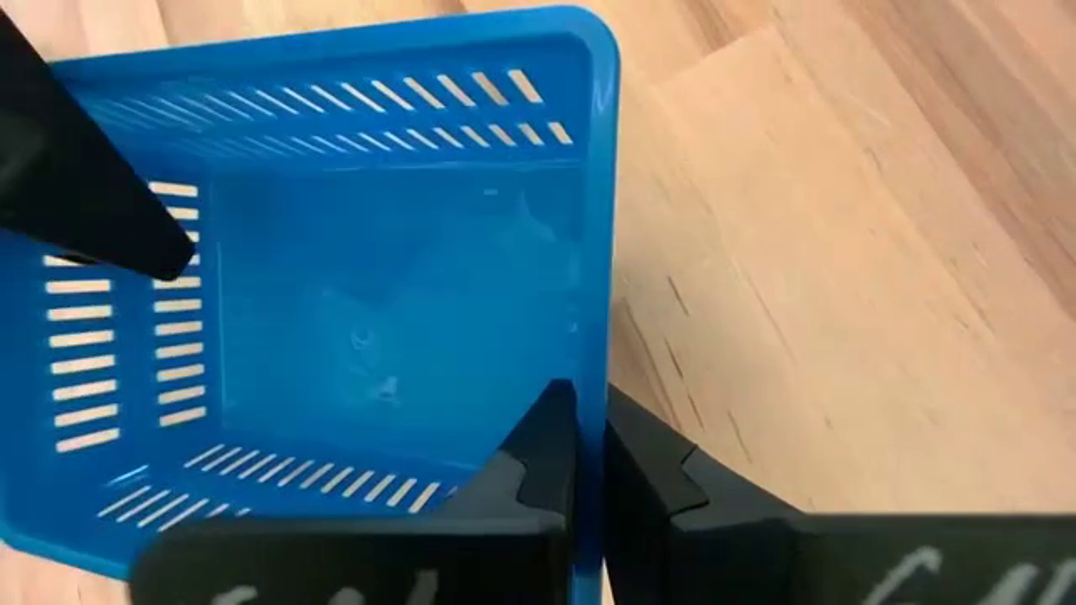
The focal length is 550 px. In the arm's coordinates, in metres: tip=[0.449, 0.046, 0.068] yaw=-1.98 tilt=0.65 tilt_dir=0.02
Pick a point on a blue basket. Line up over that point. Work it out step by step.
Blue basket: pixel (375, 160)
Spot straight below the gripper: (635, 412)
Offset right in the image ≈ -0.069 m
Offset up in the image ≈ 0.074 m
Image right, in the arm's axes = (cos(yaw), sin(yaw)) = (cos(-1.98), sin(-1.98)) = (-0.398, -0.917)
Image up, in the arm's axes = (-sin(yaw), cos(yaw)) = (0.917, -0.398)
Move = offset right × image right + offset up × image up = -0.069 × (-0.398, -0.917) + 0.074 × (0.917, -0.398) = (0.095, 0.034) m
New position = tip + move = (0.449, 0.046) + (0.095, 0.034) = (0.544, 0.080) m
Distance to move = √(0.095² + 0.034²) = 0.101 m
Lined up before moving (within 0.02 m)? 0.101 ≥ 0.02, so no
